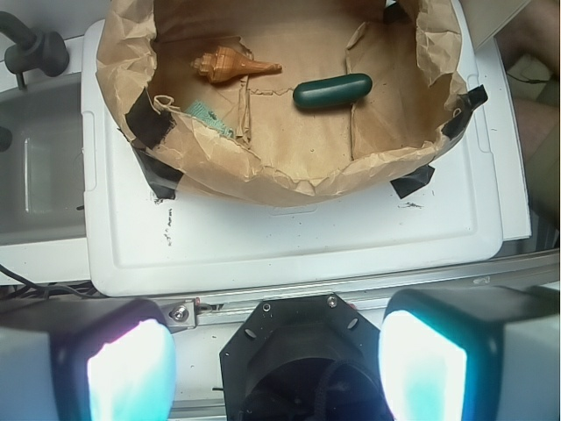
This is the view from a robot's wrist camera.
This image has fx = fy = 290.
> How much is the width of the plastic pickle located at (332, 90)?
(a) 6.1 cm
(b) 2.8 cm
b
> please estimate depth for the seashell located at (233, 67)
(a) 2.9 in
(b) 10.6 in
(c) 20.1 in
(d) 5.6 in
b
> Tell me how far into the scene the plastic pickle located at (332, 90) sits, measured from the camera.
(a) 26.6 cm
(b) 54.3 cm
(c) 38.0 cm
a
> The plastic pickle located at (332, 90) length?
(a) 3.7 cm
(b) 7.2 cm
b
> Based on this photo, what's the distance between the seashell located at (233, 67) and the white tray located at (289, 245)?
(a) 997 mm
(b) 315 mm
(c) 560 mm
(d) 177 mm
d
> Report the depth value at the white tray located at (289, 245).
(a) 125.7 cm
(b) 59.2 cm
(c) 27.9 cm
c
